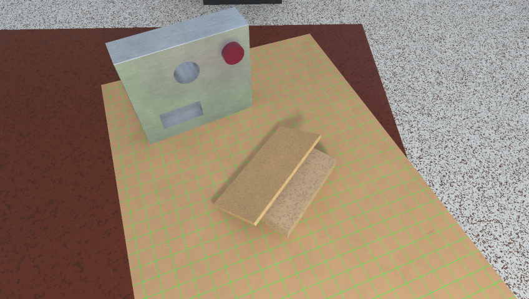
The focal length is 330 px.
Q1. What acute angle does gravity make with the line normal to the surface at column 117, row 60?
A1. About 2 degrees

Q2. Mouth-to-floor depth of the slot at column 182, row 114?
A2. About 2 centimeters

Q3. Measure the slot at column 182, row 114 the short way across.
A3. About 3 centimeters

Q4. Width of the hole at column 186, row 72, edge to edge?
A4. About 4 centimeters

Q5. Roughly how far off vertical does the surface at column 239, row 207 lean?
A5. About 69 degrees

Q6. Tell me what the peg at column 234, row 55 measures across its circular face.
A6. About 3 centimeters

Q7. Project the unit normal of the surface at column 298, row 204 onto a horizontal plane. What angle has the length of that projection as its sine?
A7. About 0 degrees

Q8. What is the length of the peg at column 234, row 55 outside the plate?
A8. About 1 centimeter

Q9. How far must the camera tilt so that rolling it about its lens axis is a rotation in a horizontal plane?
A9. About 36 degrees

